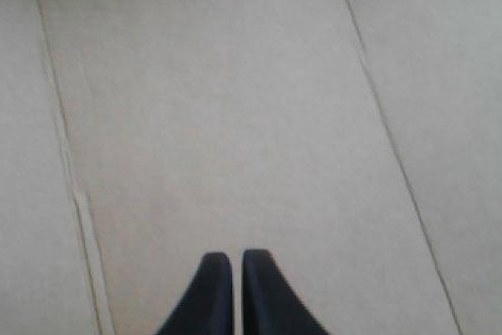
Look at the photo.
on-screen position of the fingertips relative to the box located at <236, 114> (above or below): below
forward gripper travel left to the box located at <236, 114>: 7.9 inches
